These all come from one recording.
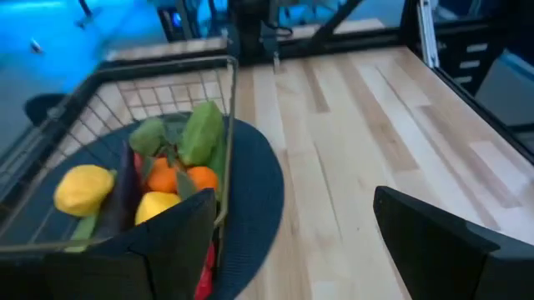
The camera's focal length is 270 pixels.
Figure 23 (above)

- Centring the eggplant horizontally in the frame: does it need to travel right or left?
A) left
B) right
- B
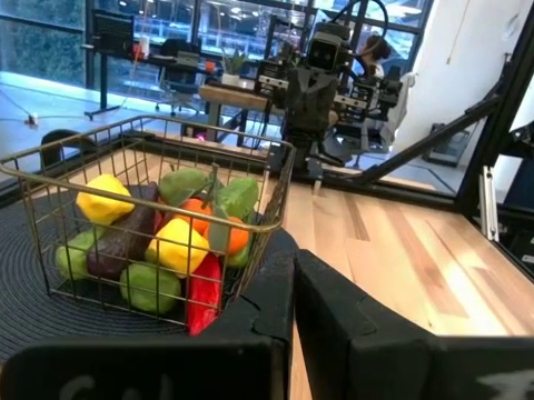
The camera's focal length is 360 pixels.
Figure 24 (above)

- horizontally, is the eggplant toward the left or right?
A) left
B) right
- A
